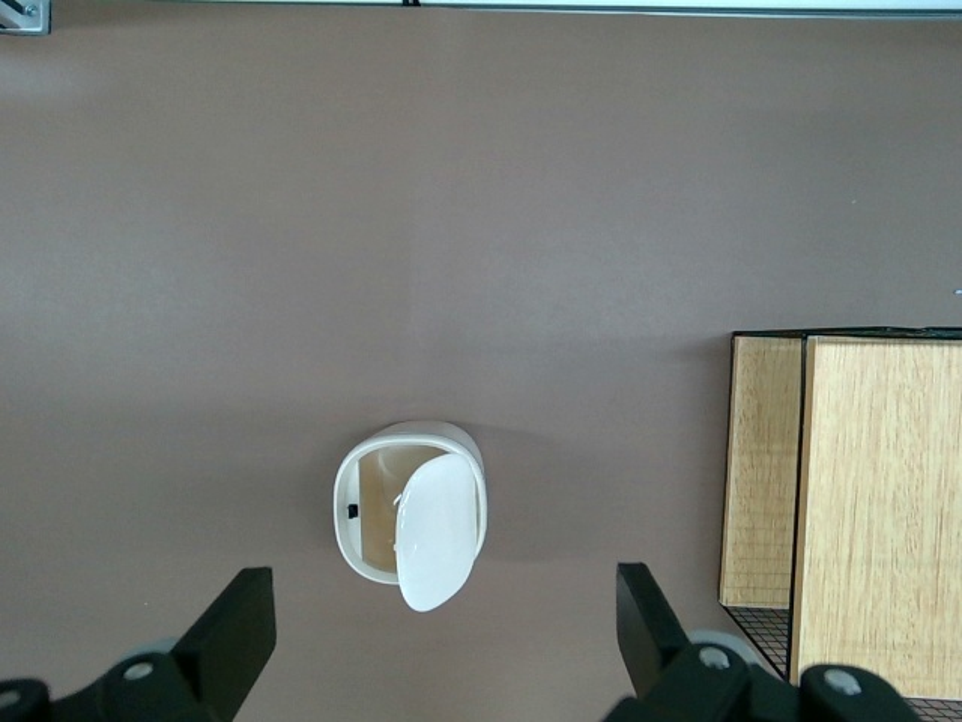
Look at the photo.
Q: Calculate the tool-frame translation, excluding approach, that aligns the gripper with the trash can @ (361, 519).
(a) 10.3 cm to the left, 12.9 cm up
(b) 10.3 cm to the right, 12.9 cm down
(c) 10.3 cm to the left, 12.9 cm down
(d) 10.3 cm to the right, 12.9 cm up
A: (c)
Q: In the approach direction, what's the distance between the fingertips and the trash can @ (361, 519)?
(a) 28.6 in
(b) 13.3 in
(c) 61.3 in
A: (b)
